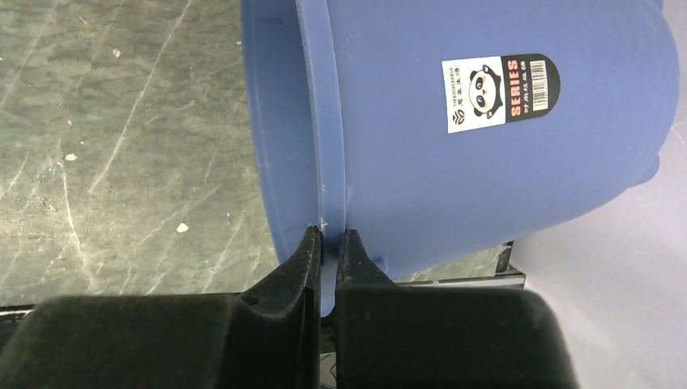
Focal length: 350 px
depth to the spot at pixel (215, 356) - 3.0cm.
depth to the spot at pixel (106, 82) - 28.8cm.
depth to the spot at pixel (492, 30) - 14.0cm.
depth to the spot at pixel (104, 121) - 29.4cm.
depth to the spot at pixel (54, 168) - 28.9cm.
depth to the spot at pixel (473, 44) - 13.9cm.
